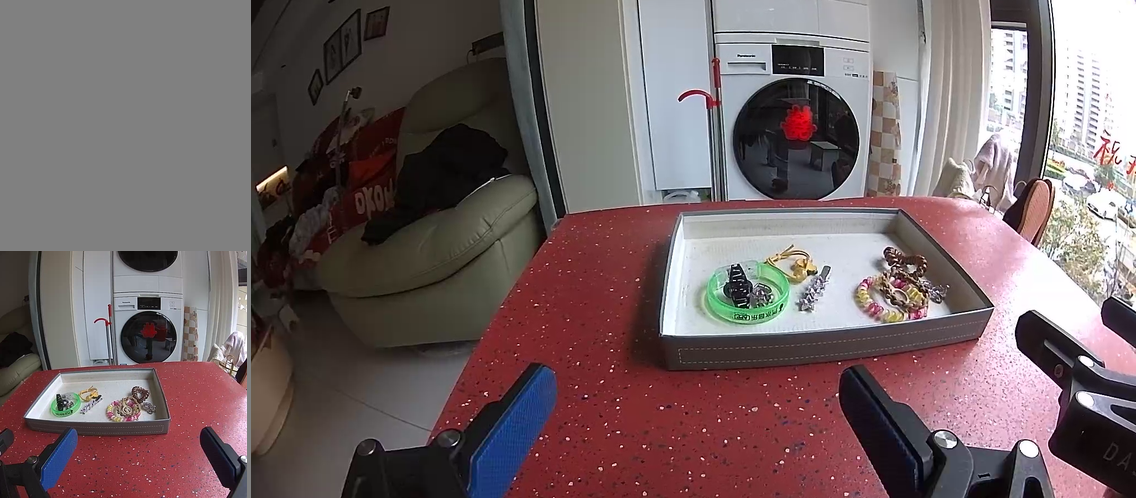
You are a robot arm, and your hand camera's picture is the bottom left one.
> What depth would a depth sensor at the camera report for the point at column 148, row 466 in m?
0.183 m.
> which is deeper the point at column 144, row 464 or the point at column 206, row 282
The point at column 206, row 282.
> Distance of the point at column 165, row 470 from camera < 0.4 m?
Yes.
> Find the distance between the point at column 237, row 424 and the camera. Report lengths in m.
0.221 m.
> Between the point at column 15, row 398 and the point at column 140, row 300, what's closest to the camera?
The point at column 15, row 398.
